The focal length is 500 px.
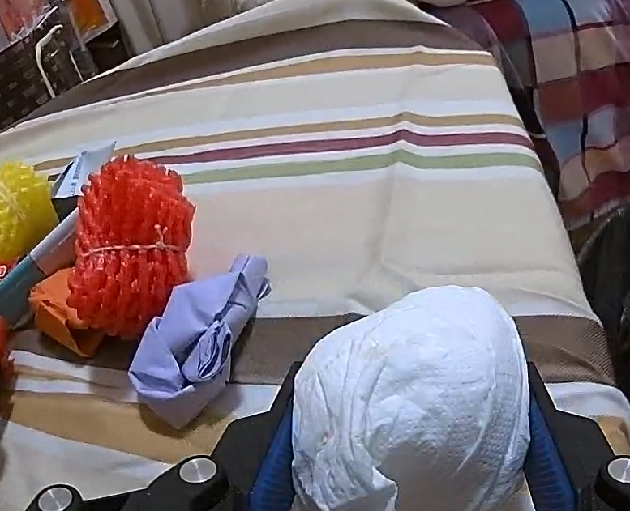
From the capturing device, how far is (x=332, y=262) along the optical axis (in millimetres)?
202

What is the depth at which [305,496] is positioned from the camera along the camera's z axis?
9.3cm

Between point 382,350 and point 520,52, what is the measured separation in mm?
500

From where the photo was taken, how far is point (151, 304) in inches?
6.98

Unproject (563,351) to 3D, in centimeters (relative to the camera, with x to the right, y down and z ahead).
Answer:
(7.9, 3.2, 14.5)

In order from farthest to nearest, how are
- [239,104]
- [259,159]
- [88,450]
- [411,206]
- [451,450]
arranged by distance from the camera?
[239,104], [259,159], [411,206], [88,450], [451,450]

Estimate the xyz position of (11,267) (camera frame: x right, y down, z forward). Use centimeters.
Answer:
(-16.0, 0.6, 22.6)

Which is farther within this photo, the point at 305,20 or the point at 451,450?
the point at 305,20

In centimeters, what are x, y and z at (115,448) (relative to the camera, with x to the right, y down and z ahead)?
(-7.6, 6.9, 16.4)

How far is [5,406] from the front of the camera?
0.627 ft

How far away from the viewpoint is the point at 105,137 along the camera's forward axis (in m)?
0.366

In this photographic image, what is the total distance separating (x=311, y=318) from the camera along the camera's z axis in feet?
0.606

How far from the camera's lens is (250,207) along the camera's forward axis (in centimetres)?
24.5

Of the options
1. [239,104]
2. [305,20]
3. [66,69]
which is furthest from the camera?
[66,69]

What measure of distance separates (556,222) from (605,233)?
108mm

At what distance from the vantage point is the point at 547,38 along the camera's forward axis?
479 mm

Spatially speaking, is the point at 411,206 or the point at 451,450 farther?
the point at 411,206

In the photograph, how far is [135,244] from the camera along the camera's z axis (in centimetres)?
17.8

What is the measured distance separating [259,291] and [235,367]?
0.034m

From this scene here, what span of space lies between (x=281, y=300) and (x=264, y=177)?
90 millimetres

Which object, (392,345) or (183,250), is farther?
(183,250)

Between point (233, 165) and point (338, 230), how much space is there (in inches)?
3.68

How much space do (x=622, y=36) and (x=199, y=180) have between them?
1.816 ft
